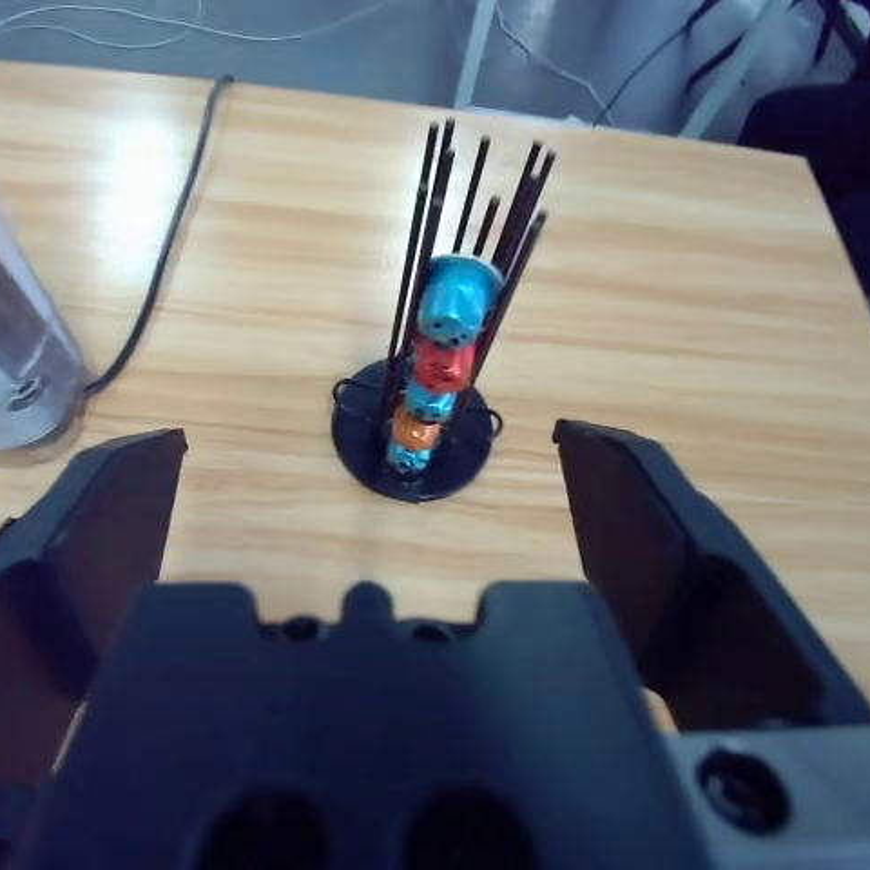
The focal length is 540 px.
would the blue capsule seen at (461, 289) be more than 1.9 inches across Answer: No.
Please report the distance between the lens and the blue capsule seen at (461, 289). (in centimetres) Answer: 20.5 centimetres.
